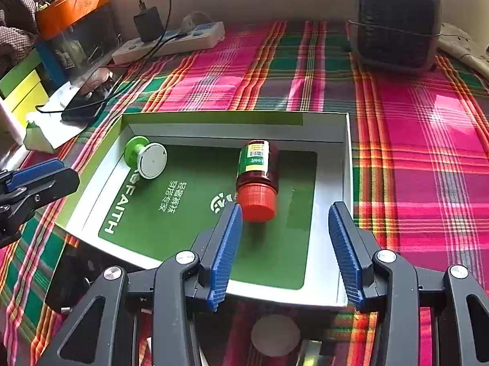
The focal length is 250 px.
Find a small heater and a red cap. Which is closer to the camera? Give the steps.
Small heater: pixel (397, 19), depth ~ 25.3 cm
Red cap: pixel (256, 202), depth ~ 16.3 cm
Depths: 16.3 < 25.3
Answer: red cap
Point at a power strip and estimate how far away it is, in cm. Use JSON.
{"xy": [170, 39], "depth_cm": 40.7}
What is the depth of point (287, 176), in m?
0.209
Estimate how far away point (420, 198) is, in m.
0.182
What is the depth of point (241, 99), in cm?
29.4
